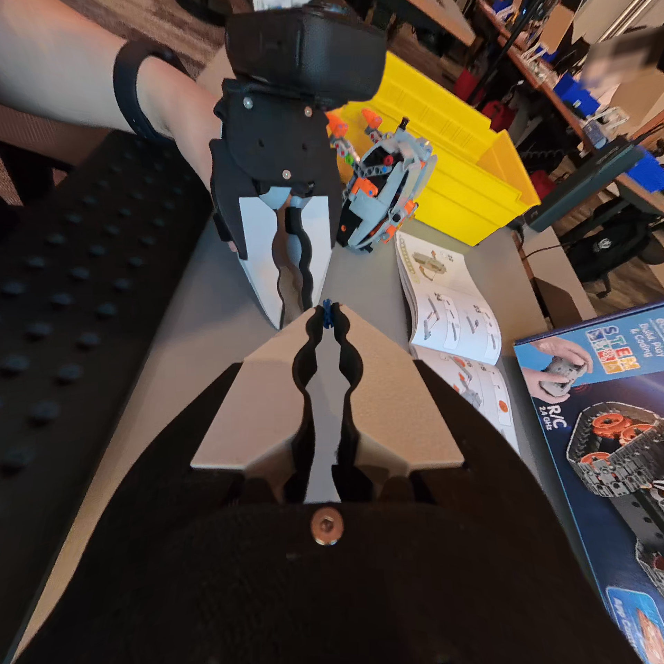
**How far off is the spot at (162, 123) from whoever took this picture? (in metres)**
about 0.23 m

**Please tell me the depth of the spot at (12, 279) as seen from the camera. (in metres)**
about 0.16 m

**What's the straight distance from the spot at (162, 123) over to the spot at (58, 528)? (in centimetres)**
about 29 cm

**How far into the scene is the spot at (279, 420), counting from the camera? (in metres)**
about 0.07 m

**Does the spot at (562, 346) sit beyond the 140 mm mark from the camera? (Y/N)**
Y

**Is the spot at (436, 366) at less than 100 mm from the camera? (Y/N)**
N

